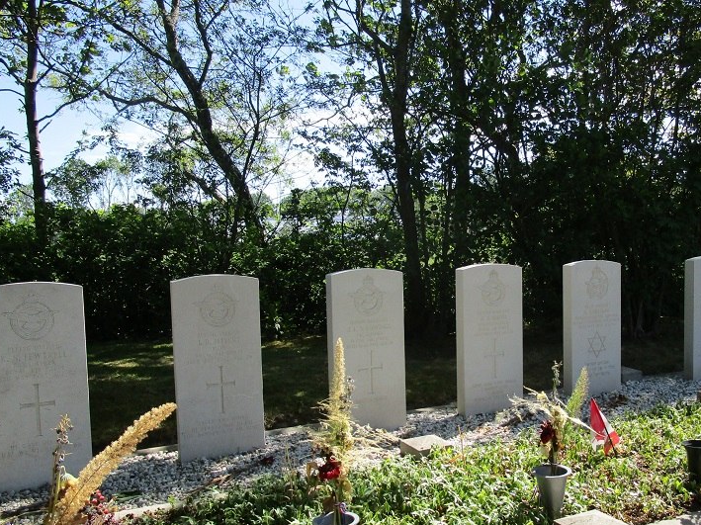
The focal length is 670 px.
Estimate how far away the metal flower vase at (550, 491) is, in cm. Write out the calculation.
Edge pixels: (563, 465), (550, 519)
Actual size ~ 33.2 cm
Size in pixels = sqrt((563 - 550)**2 + (519 - 465)**2) = 56 px
Depth = focal length * actual size / size in pixels = 670 * 33.2 / 56 = 397.2 cm
